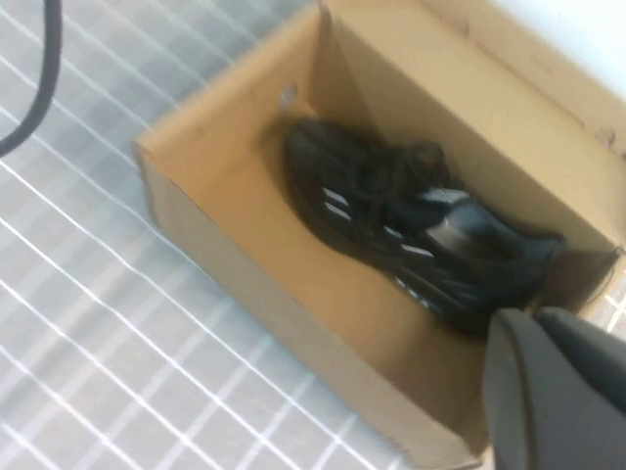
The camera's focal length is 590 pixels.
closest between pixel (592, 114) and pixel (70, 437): Pixel (70, 437)
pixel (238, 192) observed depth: 55.9 cm
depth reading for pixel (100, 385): 48.3 cm
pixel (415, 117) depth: 50.2 cm
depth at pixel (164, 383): 49.1 cm
